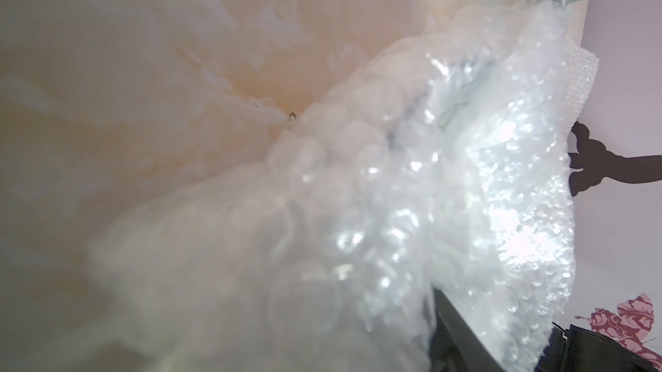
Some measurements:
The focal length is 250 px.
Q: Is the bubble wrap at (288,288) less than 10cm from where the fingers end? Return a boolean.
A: True
